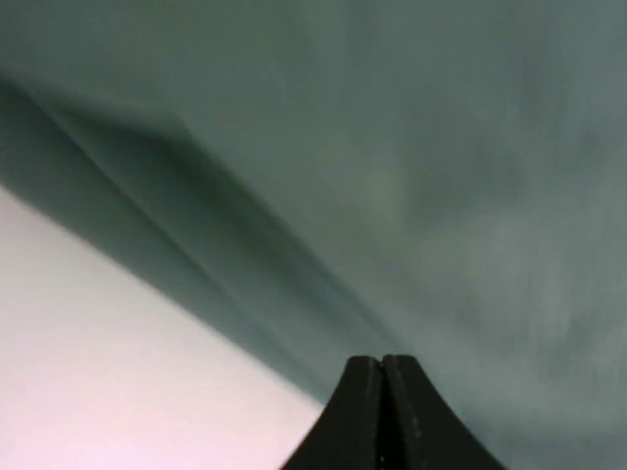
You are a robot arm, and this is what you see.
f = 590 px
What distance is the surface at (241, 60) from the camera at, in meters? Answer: approx. 0.179 meters
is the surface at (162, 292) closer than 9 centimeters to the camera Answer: no
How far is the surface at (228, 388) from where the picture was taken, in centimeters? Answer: approx. 21.2 centimeters
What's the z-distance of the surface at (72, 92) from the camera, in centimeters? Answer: approx. 18.9 centimeters
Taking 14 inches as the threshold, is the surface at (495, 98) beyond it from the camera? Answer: no
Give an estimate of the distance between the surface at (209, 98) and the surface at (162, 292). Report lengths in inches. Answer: approx. 2.9 inches
